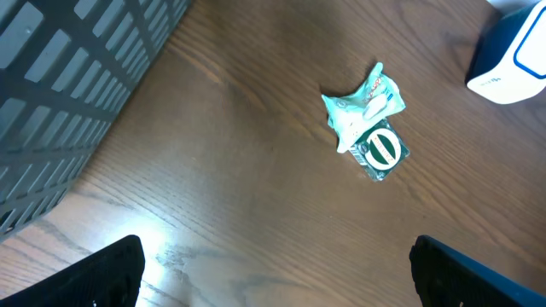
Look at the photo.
Q: From where the camera is, is the spot at (264,46) the more distant one compared to the spot at (462,187)? Answer in JSON.
A: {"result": false}
Q: From where the camera is, is the spot at (31,184) the more distant one compared to the spot at (426,223)? Answer in JSON.
A: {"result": false}
Q: Kindly provide the distance between the spot at (191,137) and the spot at (462,187). Report lengths in metres. Round it. Answer in JSON.
A: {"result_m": 0.42}
Q: Is the spot at (164,133) nearer than 0.6 metres to the camera or not? Answer in JSON.
A: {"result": true}
